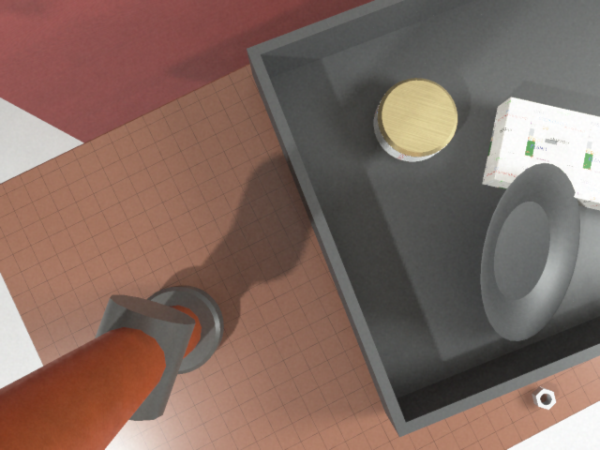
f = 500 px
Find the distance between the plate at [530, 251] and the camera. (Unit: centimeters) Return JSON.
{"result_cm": 51.2}

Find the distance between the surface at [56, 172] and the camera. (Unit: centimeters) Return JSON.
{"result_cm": 55.9}

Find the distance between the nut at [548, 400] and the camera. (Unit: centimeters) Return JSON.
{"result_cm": 54.4}

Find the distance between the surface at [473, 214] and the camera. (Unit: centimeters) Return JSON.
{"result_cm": 55.8}

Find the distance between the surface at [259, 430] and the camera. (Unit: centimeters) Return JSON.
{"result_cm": 54.3}

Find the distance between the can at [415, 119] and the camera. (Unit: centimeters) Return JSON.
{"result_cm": 52.8}

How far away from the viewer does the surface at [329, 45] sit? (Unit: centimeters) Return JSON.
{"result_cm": 53.8}

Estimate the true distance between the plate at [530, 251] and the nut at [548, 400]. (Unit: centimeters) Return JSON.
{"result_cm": 16.9}

